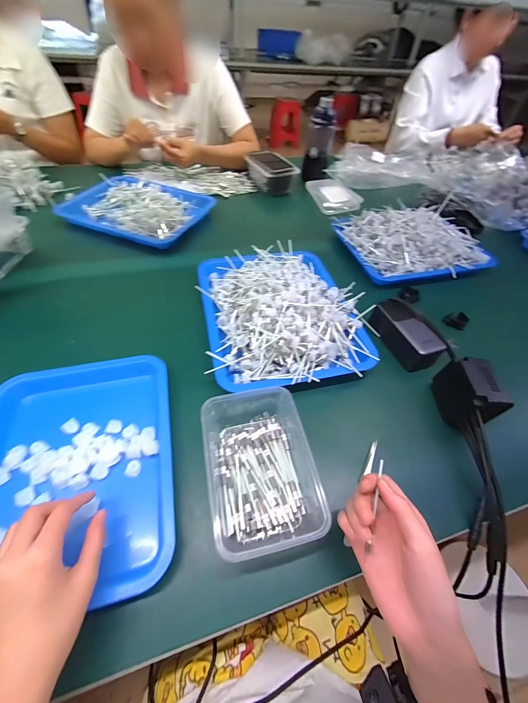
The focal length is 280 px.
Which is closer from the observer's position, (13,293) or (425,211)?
(13,293)

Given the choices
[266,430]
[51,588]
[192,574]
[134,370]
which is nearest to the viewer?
[51,588]

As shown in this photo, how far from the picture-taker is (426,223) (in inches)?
24.57

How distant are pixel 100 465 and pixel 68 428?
2.87 inches

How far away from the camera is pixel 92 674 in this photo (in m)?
0.220

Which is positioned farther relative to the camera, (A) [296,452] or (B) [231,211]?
(B) [231,211]

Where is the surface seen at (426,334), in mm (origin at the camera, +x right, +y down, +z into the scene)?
(270, -28, 459)

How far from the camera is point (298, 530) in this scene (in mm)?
309

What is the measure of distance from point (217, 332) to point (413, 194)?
877mm

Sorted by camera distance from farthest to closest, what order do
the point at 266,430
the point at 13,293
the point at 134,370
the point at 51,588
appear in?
1. the point at 13,293
2. the point at 134,370
3. the point at 266,430
4. the point at 51,588

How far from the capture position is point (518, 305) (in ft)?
3.309

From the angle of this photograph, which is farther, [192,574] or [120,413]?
[120,413]

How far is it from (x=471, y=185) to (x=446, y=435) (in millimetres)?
962

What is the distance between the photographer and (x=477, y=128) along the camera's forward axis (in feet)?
3.442

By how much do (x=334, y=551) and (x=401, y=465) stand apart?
0.517 feet

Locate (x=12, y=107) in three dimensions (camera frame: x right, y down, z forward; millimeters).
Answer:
(-791, -767, 869)

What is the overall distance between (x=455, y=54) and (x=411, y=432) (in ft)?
5.324

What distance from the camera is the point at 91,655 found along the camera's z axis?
22.5 cm

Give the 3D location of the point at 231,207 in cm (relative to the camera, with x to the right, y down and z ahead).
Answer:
(-9.8, -42.9, 82.7)

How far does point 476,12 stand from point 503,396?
61.25 inches

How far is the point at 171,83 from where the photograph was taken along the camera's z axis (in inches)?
33.38

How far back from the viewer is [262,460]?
35.2 cm

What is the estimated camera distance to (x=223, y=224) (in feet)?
2.615
